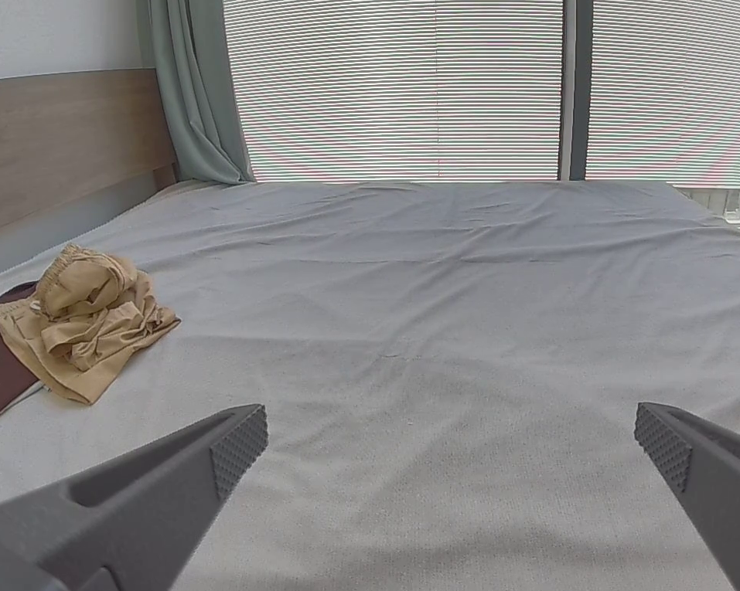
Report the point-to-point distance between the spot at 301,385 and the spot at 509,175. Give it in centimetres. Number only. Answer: 127.3
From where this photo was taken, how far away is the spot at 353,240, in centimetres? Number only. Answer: 95.4
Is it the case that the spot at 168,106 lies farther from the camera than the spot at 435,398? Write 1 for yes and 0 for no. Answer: 1
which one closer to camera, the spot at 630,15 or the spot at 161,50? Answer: spot at 630,15
